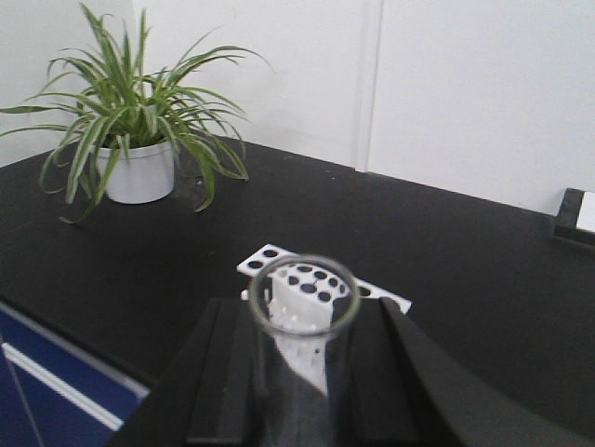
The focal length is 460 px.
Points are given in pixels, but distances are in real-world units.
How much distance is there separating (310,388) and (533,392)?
0.59 metres

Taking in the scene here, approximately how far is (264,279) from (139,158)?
86.2cm

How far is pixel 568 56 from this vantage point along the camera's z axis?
83.5 centimetres

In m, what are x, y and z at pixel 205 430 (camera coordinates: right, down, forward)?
(-0.014, 0.035, 0.073)

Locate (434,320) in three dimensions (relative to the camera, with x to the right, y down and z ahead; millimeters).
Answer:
(201, 163, 673)

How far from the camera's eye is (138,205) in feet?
3.16

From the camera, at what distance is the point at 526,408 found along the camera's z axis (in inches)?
21.42

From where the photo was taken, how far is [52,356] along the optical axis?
2.598ft

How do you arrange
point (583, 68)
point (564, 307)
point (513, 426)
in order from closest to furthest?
point (513, 426), point (564, 307), point (583, 68)

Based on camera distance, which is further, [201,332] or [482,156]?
[482,156]

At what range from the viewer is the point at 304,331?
8.2 centimetres

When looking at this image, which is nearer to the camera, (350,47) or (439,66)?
(439,66)

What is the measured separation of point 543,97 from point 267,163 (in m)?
0.62

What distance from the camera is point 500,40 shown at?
2.885 feet

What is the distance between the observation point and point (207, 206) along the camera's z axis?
0.96 metres

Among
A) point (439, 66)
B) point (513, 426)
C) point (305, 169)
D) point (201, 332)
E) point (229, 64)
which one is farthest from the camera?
point (229, 64)

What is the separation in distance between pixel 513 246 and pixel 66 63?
1.12 m

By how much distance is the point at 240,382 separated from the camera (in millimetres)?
85

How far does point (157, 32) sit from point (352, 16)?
0.60 meters

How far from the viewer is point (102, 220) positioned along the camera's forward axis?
2.978ft

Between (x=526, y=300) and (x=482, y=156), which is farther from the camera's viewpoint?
(x=482, y=156)

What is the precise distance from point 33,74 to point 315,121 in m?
0.69

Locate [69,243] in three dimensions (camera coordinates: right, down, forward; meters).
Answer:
(-0.410, 0.063, 0.834)
